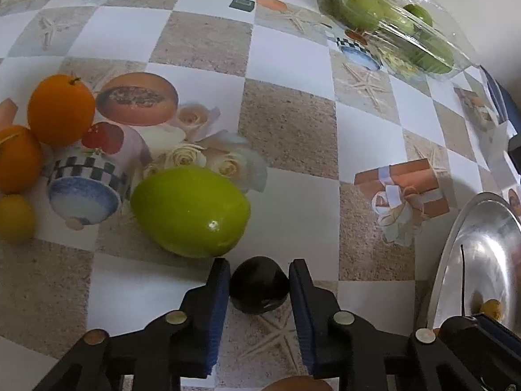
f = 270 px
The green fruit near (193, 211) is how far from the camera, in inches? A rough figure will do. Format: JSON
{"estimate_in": 4}
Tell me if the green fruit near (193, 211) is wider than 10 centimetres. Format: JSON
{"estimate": false}
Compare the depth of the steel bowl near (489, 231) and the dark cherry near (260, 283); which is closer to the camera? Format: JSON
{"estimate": "dark cherry"}
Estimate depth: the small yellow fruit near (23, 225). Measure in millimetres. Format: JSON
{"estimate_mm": 96}
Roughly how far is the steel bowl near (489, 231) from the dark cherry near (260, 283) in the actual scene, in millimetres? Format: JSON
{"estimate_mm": 240}
